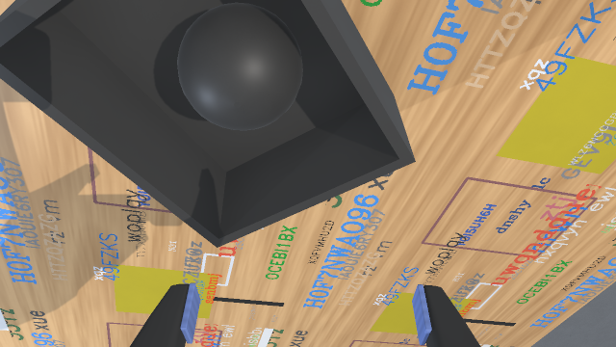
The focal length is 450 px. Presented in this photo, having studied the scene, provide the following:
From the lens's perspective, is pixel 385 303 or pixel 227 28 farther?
pixel 385 303

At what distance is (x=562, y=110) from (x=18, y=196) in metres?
0.416

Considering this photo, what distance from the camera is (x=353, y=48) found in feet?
0.713

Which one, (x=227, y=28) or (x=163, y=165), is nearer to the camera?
(x=227, y=28)

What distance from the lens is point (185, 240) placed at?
0.401m

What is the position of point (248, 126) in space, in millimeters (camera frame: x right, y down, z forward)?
(-31, -25, 235)

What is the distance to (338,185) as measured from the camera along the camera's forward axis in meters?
0.266

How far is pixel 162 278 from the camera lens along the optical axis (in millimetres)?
440

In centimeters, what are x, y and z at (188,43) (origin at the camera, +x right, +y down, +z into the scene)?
(-5.9, -6.3, 21.8)

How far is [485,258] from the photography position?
1.460 ft

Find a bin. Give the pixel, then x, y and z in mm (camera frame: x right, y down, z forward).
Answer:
(178, 151), at (-85, -14, 295)

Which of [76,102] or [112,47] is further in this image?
[112,47]

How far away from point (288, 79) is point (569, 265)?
1.290ft

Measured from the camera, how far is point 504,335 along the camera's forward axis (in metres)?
0.568

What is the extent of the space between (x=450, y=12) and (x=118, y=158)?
0.680ft

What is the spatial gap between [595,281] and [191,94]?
481 millimetres

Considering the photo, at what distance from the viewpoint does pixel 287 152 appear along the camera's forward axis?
314 millimetres

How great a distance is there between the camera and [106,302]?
46.6 centimetres
